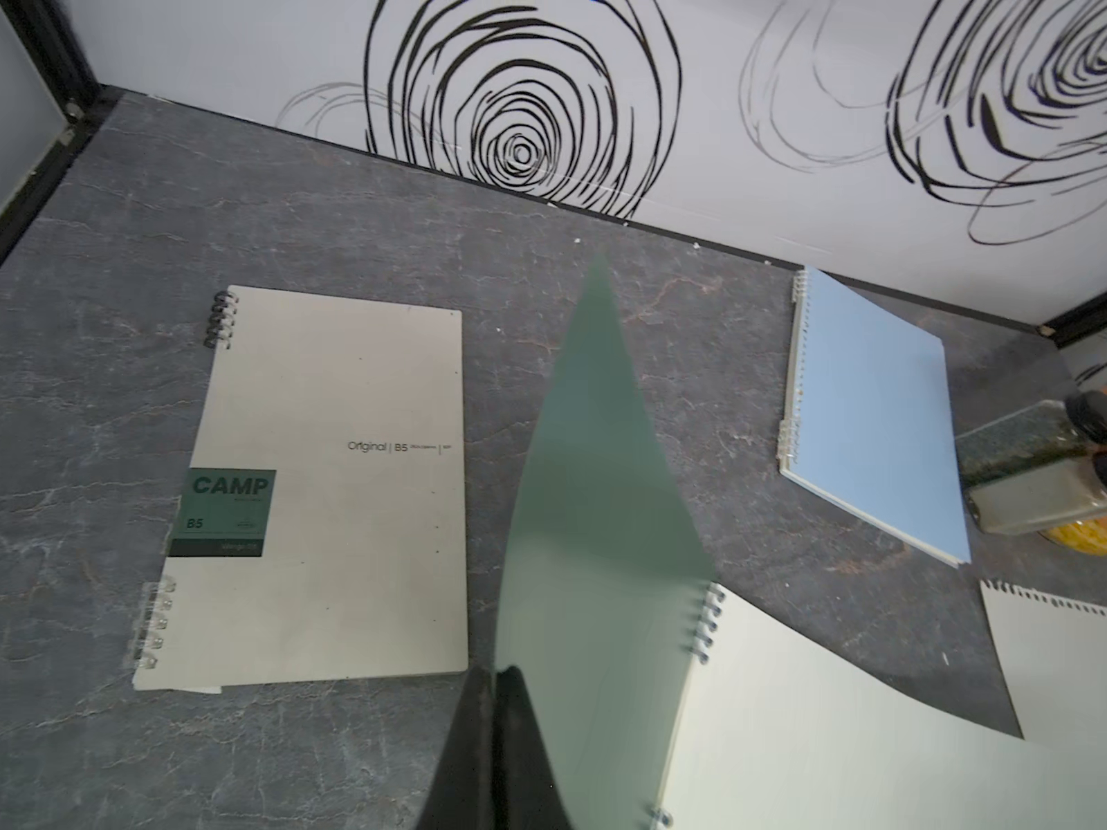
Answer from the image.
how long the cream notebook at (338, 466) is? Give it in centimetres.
26.2cm.
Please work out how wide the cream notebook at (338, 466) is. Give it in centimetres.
18.5cm.
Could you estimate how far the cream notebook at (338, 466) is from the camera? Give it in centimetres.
33.0cm.
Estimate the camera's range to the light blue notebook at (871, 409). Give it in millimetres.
471mm.
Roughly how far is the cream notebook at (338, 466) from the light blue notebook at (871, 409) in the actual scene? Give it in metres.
0.513m.
